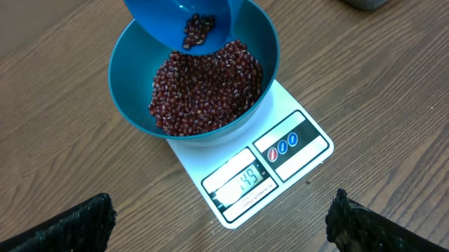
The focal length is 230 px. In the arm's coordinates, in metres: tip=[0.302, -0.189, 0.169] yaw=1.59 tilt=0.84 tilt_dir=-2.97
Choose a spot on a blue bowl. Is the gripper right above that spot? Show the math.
Blue bowl: at (141, 52)
Going straight down, the gripper lands at: (248, 212)
Offset right in the picture: about -0.113 m
Offset up in the picture: about 0.170 m
Picture right, in the arm's axes = (cos(yaw), sin(yaw)) = (cos(1.59), sin(1.59)) = (-0.019, 1.000)
Picture up, in the arm's axes = (-sin(yaw), cos(yaw)) = (-1.000, -0.019)
Move = offset right * picture right + offset up * picture up = -0.113 * (-0.019, 1.000) + 0.170 * (-1.000, -0.019) = (-0.168, -0.116) m
New position = tip + move = (0.302, -0.189) + (-0.168, -0.116) = (0.134, -0.305) m
Length of the move = sqrt((-0.168)^2 + (-0.116)^2) = 0.204 m
Lined up (within 0.02 m)? 0.204 >= 0.02, so no
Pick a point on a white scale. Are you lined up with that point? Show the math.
White scale: at (243, 169)
Going straight down, the gripper lands at: (248, 212)
Offset right in the picture: about -0.003 m
Offset up in the picture: about 0.046 m
Picture right, in the arm's axes = (cos(yaw), sin(yaw)) = (cos(1.59), sin(1.59)) = (-0.019, 1.000)
Picture up, in the arm's axes = (-sin(yaw), cos(yaw)) = (-1.000, -0.019)
Move = offset right * picture right + offset up * picture up = -0.003 * (-0.019, 1.000) + 0.046 * (-1.000, -0.019) = (-0.046, -0.004) m
New position = tip + move = (0.302, -0.189) + (-0.046, -0.004) = (0.256, -0.193) m
Length of the move = sqrt((-0.046)^2 + (-0.004)^2) = 0.046 m
Lined up (within 0.02 m)? 0.046 >= 0.02, so no
